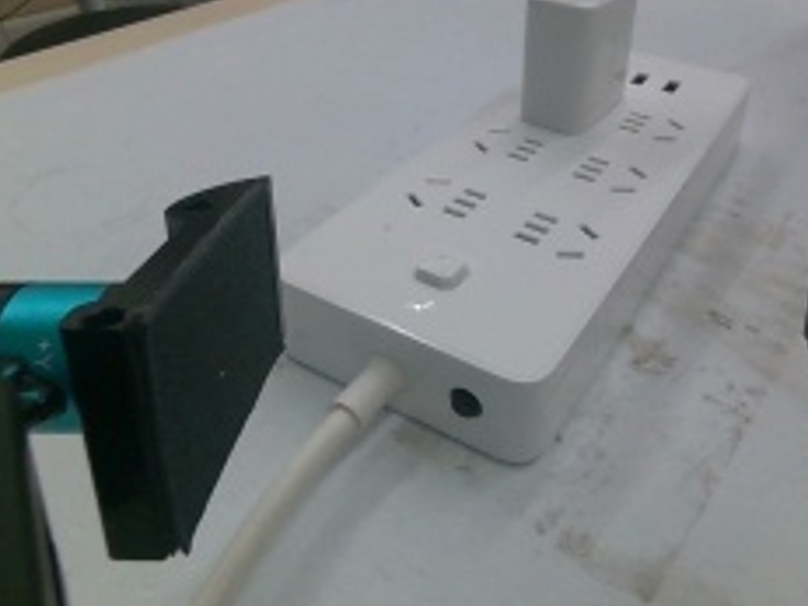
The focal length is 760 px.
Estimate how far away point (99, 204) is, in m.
0.289
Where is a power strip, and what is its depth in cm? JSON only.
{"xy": [477, 274], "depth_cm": 21.1}
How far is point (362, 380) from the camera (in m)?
0.192
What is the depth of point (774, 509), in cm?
18.5
